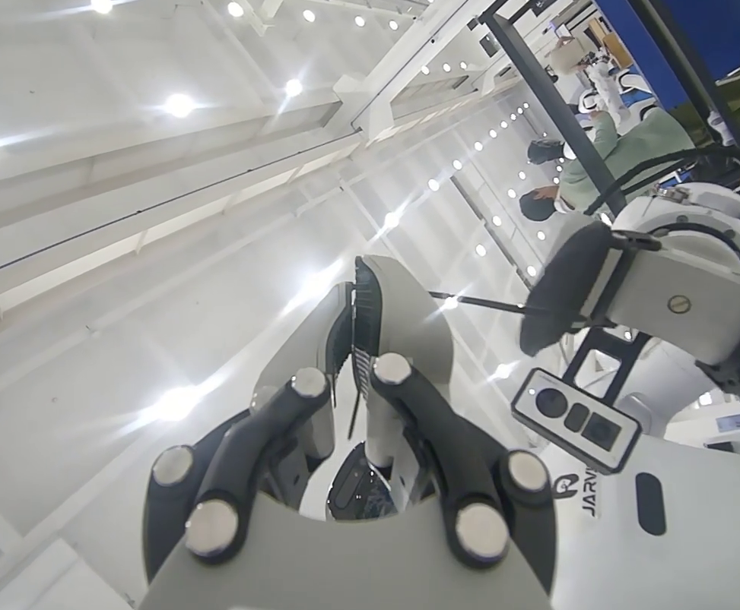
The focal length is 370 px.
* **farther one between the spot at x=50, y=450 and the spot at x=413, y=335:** spot at x=50, y=450
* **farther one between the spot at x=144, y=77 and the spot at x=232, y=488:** spot at x=144, y=77
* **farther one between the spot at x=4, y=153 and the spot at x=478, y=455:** spot at x=4, y=153
